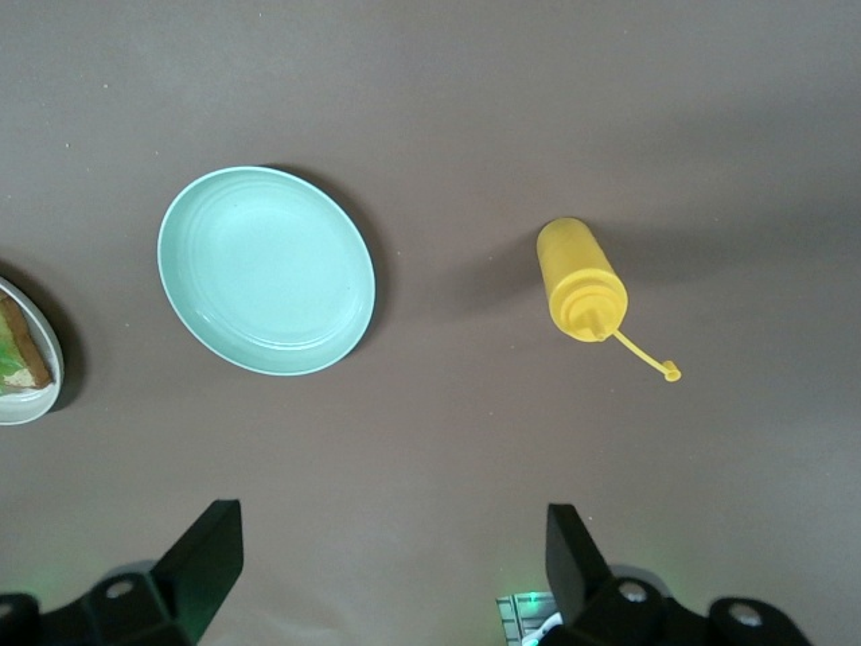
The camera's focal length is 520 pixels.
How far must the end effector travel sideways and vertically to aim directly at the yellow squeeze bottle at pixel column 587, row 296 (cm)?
Right 10.9 centimetres, then up 5.8 centimetres.
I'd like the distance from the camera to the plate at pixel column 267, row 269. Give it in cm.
49.0 centimetres.
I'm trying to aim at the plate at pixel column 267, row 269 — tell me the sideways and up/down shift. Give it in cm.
Left 14.3 centimetres, then up 7.3 centimetres.
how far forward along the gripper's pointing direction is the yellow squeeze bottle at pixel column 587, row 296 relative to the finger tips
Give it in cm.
17.0 centimetres.
